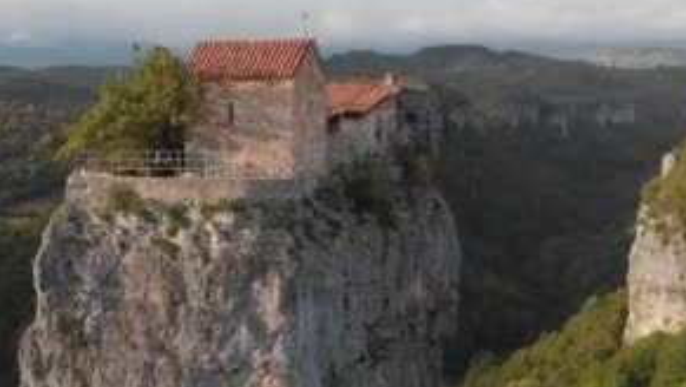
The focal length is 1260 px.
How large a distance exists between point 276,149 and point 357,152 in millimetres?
2868

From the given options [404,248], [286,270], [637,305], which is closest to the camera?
[286,270]

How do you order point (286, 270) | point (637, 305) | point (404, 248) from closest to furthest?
point (286, 270)
point (404, 248)
point (637, 305)

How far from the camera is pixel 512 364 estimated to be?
65872 millimetres

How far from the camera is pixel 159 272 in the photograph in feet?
60.1

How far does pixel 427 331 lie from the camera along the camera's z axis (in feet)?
76.2

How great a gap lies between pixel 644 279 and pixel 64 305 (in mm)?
45552

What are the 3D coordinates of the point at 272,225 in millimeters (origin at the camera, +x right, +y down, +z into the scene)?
(-1029, 462, 18224)

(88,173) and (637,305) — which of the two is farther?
(637,305)

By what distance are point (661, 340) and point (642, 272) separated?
183 inches

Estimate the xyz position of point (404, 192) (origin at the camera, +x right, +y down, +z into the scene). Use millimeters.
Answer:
(1072, -16, 22316)

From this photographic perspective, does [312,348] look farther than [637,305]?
No

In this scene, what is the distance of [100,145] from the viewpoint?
1970 cm

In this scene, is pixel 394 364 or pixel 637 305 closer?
pixel 394 364

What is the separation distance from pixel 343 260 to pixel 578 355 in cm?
4645

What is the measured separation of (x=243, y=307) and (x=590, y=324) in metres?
51.5

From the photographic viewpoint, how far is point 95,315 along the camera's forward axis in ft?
60.8

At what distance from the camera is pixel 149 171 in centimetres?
1915

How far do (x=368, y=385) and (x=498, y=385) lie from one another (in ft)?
146

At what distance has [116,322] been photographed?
18471 millimetres

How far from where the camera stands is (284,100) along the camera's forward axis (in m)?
19.2

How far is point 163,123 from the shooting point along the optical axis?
19645 mm

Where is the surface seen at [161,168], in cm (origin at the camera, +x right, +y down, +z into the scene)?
(-280, -38, 1926)
